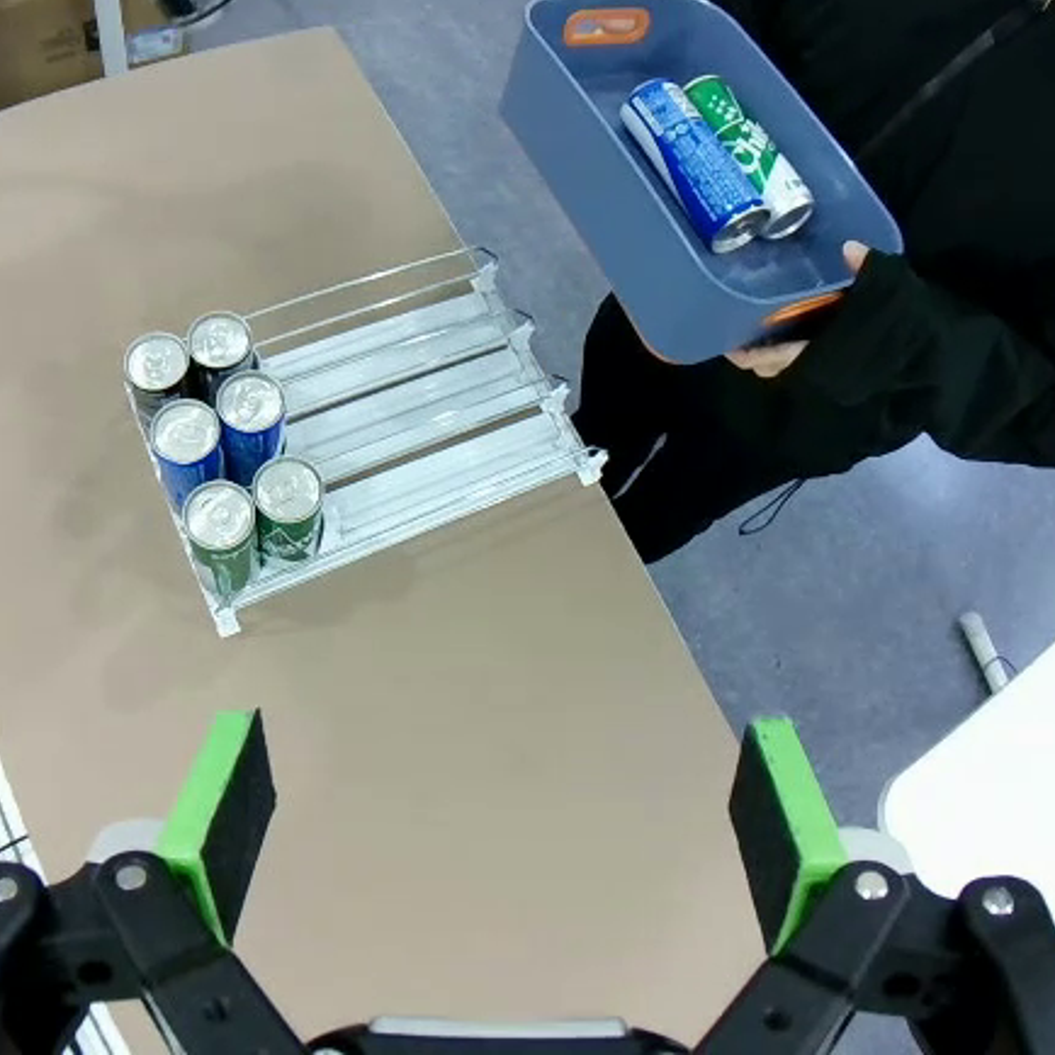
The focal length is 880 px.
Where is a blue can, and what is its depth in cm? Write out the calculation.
Pixel: (183, 436)
Edges: (174, 401), (199, 482)
Apparent size = sqrt((199 - 174)^2 + (482 - 401)^2) = 85 px
Real size: about 6.4 cm
Distance = focal length * real size / apparent size = 880 * 6.4 / 85 = 66.3 cm
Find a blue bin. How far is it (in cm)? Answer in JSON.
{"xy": [696, 302], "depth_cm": 52.6}
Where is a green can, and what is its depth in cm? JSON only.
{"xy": [215, 514], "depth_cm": 59.8}
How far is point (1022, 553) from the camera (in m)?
2.062
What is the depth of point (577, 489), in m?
0.821
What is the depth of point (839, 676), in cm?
182.5
